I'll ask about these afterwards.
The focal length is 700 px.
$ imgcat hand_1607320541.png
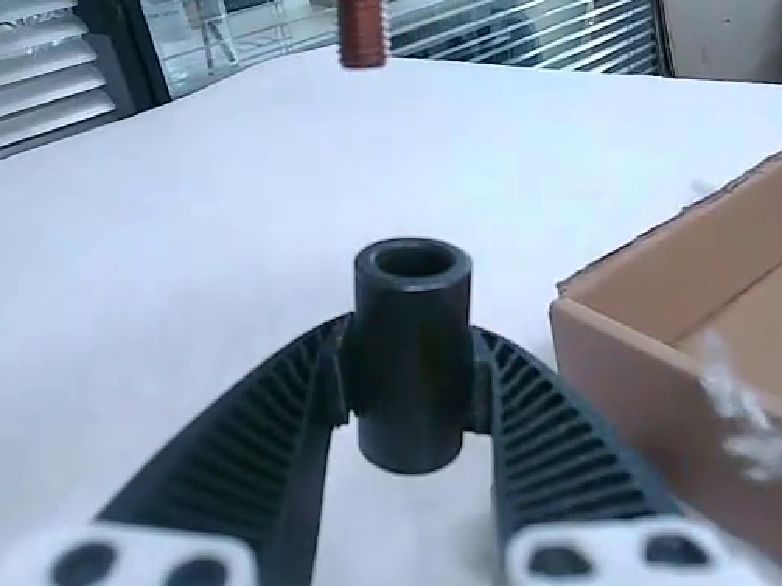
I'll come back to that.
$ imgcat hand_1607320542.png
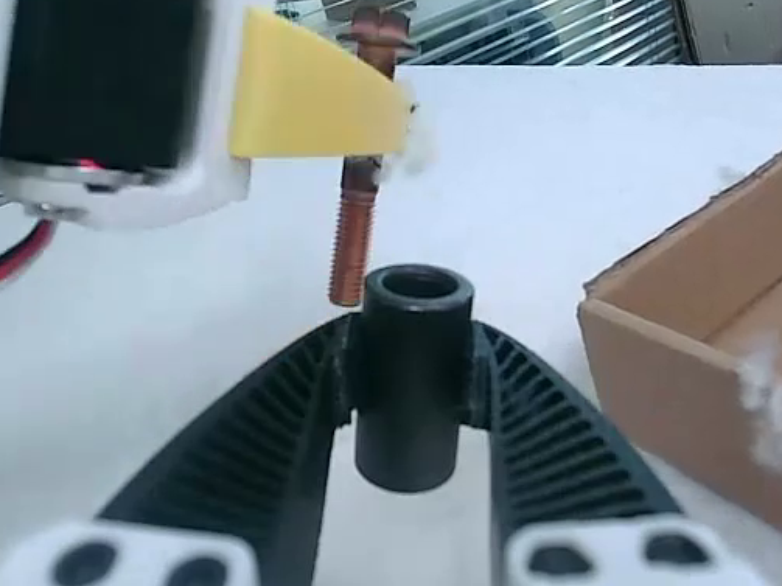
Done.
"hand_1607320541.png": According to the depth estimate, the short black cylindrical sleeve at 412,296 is 10.7 centimetres from the camera.
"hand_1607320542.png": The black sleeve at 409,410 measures 2.1 centimetres across.
